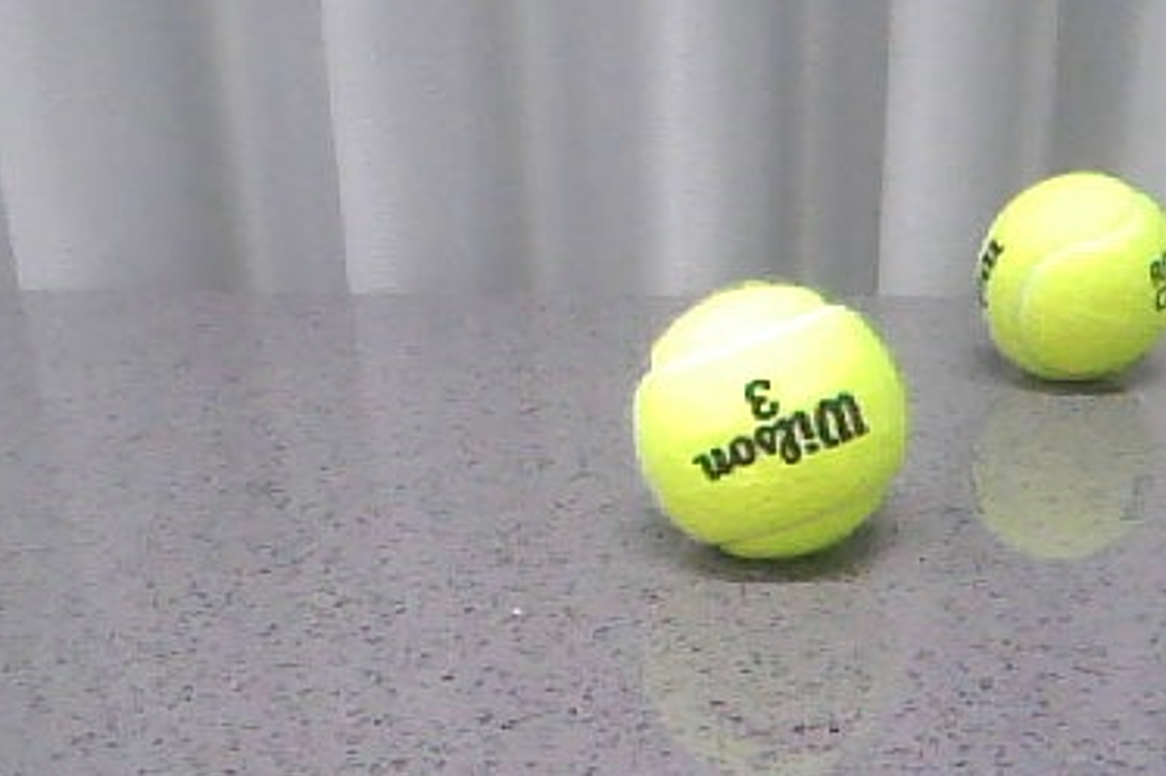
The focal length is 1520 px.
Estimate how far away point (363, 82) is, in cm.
62.5
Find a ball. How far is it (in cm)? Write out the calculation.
Position in the image: (771, 400)
Endpoints: (634, 419), (905, 419)
Apparent size = 905 - 634 = 271 px
True size: about 6.6 cm
Distance from the camera = focal length * true size / apparent size = 1520 * 6.6 / 271 = 37.0 cm
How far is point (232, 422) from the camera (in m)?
0.506
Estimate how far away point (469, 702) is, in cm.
32.4
